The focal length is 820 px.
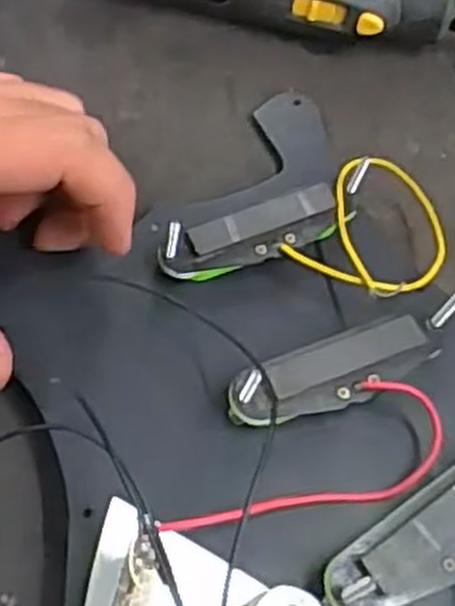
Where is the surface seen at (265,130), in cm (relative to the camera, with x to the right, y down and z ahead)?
(1.7, -7.5, 35.6)

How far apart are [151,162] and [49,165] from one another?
0.097m

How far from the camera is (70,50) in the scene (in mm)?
364

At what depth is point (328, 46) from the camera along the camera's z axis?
1.249ft

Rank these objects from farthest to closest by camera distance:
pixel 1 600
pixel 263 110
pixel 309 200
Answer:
pixel 263 110
pixel 309 200
pixel 1 600

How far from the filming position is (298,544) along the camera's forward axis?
0.281m

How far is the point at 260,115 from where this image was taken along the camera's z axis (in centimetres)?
35.9

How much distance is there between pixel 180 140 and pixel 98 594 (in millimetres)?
182

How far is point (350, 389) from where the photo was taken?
0.968 ft

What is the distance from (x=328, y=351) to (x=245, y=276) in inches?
1.80

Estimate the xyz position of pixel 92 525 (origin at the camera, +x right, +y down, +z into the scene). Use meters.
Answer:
(-0.044, 0.070, 0.275)

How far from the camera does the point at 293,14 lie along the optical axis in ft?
1.203

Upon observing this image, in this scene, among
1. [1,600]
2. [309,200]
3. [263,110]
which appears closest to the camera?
[1,600]

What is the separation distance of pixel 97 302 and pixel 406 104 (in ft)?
0.563

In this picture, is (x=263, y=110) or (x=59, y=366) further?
(x=263, y=110)

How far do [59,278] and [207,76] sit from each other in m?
0.130

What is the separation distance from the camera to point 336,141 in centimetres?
36.0

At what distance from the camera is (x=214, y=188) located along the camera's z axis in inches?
13.41

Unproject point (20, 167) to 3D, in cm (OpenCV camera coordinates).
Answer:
(-6.6, -4.3, 25.5)

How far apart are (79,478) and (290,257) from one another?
109mm

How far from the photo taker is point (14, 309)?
29.2 centimetres

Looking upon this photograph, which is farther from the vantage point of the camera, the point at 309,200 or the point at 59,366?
the point at 309,200
